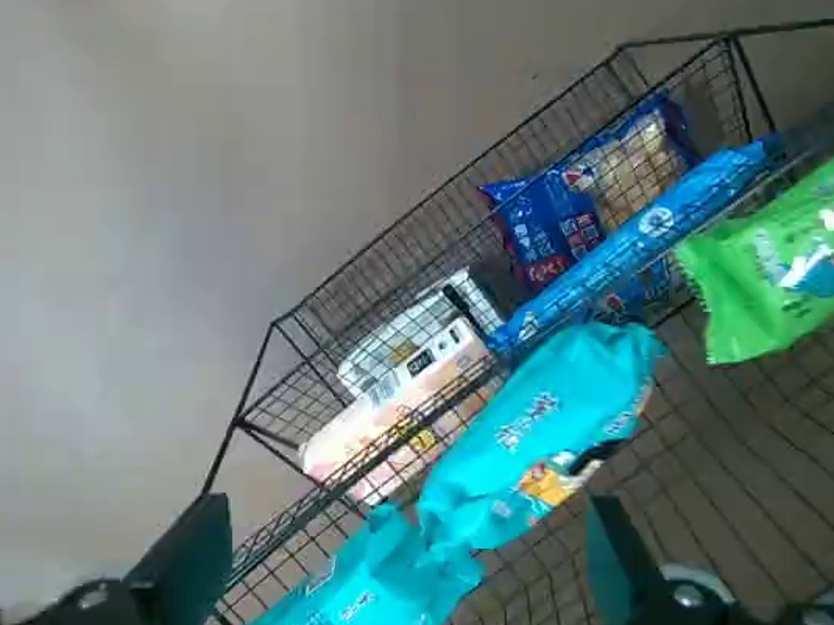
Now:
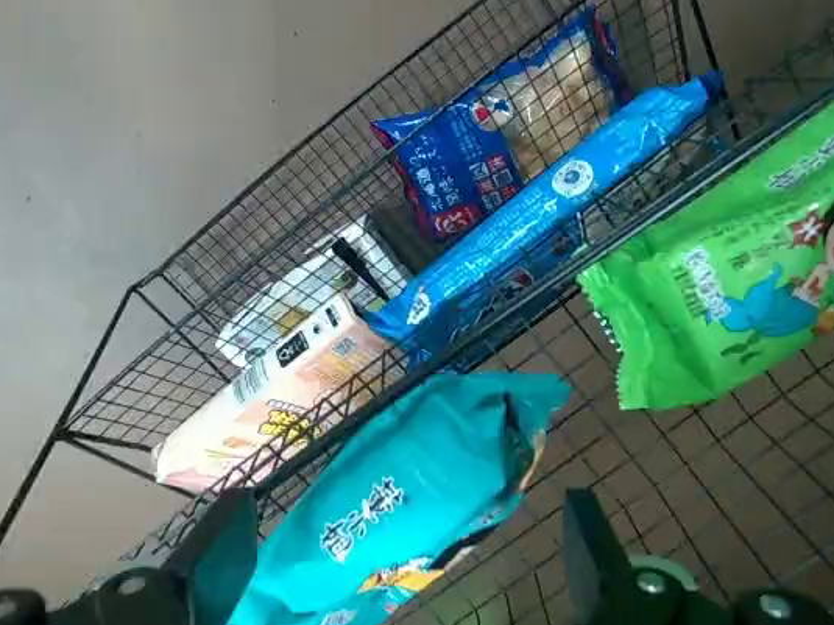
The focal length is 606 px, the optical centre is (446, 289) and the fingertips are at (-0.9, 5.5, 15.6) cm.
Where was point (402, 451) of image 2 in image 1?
[557, 373]
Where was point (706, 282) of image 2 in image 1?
[768, 254]
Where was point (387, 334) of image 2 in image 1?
[498, 351]
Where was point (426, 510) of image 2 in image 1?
[575, 413]
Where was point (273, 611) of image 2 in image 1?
[458, 493]
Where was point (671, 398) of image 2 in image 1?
[746, 350]
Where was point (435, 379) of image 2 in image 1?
[578, 325]
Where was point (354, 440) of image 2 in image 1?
[519, 368]
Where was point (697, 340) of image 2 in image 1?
[764, 299]
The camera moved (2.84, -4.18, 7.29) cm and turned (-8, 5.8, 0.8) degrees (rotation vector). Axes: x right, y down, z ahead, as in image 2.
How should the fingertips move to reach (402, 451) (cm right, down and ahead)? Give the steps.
In image 1: (557, 373)
Lens distortion: small
Without the rotation = (557, 373) rotated by (8, -5.8, -0.8) degrees = (494, 286)
Parallax in y = 286 − 451 = -165 px
Pixels from centre = 286 − 289 = -3 px
Depth = (focal length × move down − pixels from centre × move ahead) / parallax = (606 × (-4.18) − (-3) × 7.29) / (-165) = (-2533.08 − (-21.87)) / (-165) = -2511.21 / (-165) = 15.2 cm
Right of the camera = (x − centre x) × depth / focal length = (402 − 446) × 15.2 / 606 = -1.1 cm
Down from the camera = (y − centre y) × depth / focal length = (451 − 289) × 15.2 / 606 = 4.1 cm
Offset = (right, down, depth) − fingertips = (-1.1, 4.1, 15.2) − (-0.9, 5.5, 15.6) = (-0.2, -1.4, -0.4) cm
Between the fingers? maybe
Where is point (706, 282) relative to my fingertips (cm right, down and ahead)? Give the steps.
In image 1: (768, 254)
Lens distortion: small
Without the rotation = (768, 254) rotated by (8, -5.8, -0.8) degrees = (697, 167)
Parallax in y = 167 − 282 = -115 px
Pixels from centre = 167 − 289 = -122 px
Depth = (focal length × move down − pixels from centre × move ahead) / parallax = (606 × (-4.18) − (-122) × 7.29) / (-115) = (-2533.08 − (-889.38)) / (-115) = -1643.7 / (-115) = 14.3 cm
Right of the camera = (x − centre x) × depth / focal length = (706 − 446) × 14.3 / 606 = 6.1 cm
Down from the camera = (y − centre y) × depth / focal length = (282 − 289) × 14.3 / 606 = -0.2 cm
Offset = (right, down, depth) − fingertips = (6.1, -0.2, 14.3) − (-0.9, 5.5, 15.6) = (7.0, -5.7, -1.3) cm
Between the fingers? no
